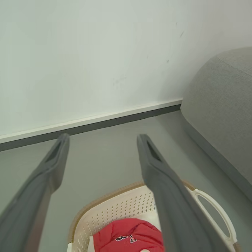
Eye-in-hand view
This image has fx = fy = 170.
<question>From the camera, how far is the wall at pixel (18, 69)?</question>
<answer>~414 millimeters.</answer>
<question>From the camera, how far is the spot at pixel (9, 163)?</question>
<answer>~510 millimeters.</answer>
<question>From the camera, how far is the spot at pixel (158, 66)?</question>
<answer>~611 millimeters.</answer>
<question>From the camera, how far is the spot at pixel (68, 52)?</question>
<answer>~449 millimeters.</answer>
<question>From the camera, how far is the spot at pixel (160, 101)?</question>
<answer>~722 millimeters.</answer>
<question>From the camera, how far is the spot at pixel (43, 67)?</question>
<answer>~442 millimeters.</answer>
